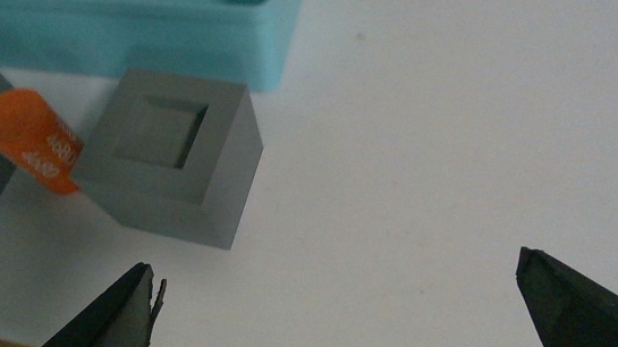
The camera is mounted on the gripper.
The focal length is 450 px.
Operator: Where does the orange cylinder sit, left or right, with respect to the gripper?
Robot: Left.
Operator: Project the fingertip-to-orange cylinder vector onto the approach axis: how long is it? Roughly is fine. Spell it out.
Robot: Twenty centimetres.
